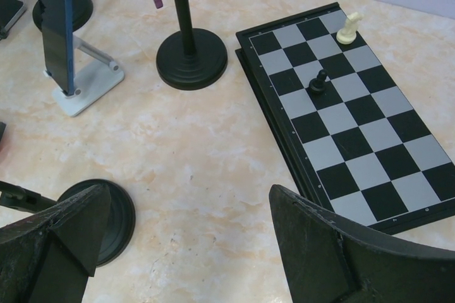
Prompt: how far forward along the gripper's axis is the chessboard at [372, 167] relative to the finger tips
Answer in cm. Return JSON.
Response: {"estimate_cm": 10.4}

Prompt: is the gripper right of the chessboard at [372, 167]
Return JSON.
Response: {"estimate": false}

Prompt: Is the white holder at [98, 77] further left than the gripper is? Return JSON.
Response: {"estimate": true}

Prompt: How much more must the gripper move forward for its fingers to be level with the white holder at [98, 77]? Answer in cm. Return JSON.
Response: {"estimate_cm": 29.7}

